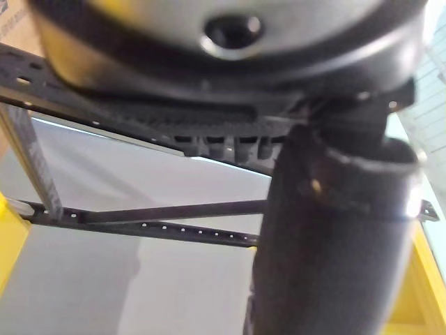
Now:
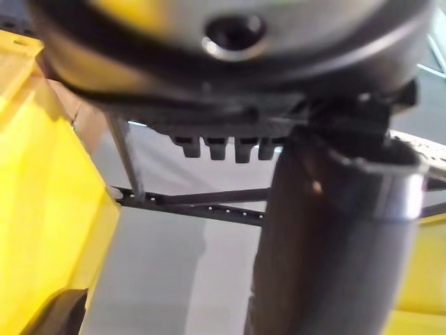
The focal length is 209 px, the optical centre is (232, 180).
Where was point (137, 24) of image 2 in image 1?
moved
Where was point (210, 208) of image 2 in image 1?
[144, 225]
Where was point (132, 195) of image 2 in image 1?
[45, 211]
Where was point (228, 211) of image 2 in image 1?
[164, 227]
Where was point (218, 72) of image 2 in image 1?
on the gripper
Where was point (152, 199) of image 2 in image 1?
[73, 215]
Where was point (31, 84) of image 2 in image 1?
out of view
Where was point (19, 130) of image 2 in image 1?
out of view
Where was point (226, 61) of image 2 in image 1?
moved
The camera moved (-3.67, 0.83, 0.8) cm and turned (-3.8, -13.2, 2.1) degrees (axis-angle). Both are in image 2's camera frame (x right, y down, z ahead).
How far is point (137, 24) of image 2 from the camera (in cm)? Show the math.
Same point in image 1: it moved, so can't triangulate
Depth by eye ≈ 4.3 cm
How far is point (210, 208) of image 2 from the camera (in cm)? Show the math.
Same point in image 1: (144, 225)
Lens distortion: small
Without the rotation = (144, 225) rotated by (3.8, 13.2, -2.1) degrees = (199, 210)
Shift in x = 199 - 210 = -11 px
Pixels from centre = 199 - 232 = -33 px
Depth = (focal length × move right - pixels from centre × move ahead) / shift = (209 × (-3.67) - (-33) × 0.8) / (-11) = (-767.03 - (-26.4)) / (-11) = -740.63 / (-11) = 67.3 cm
